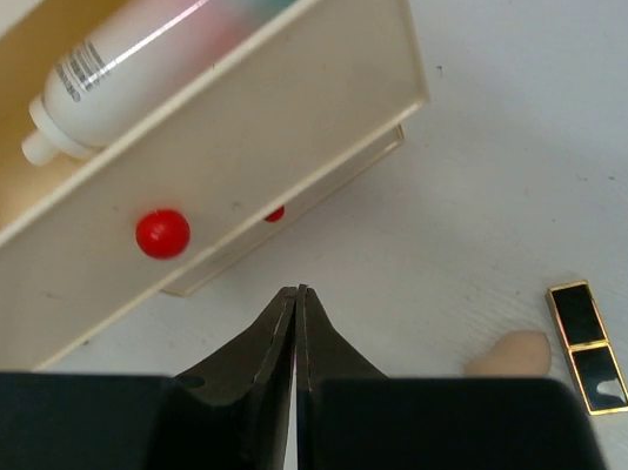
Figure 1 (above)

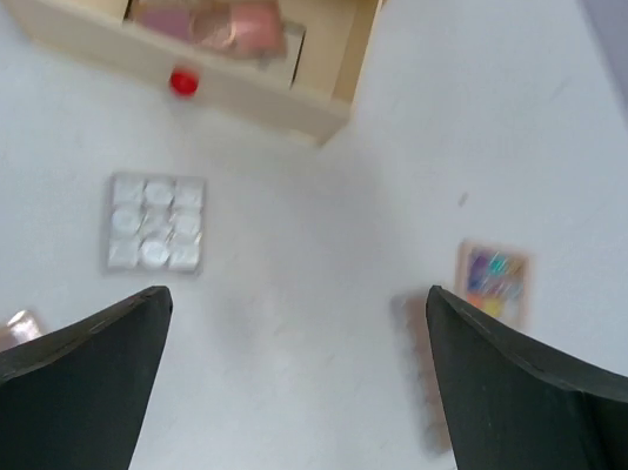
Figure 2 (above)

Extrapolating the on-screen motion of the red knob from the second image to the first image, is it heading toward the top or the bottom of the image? The bottom
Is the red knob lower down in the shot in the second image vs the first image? No
